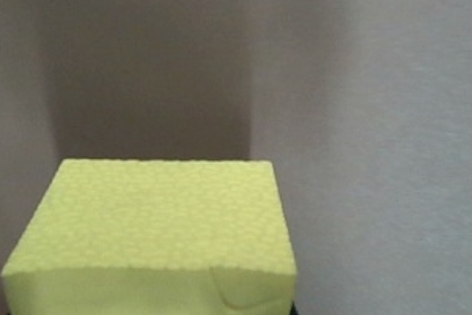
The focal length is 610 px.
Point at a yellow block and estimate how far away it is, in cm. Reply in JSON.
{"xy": [150, 271], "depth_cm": 11.9}
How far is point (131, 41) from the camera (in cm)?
20.1
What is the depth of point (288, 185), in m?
0.20
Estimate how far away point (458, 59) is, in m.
0.18
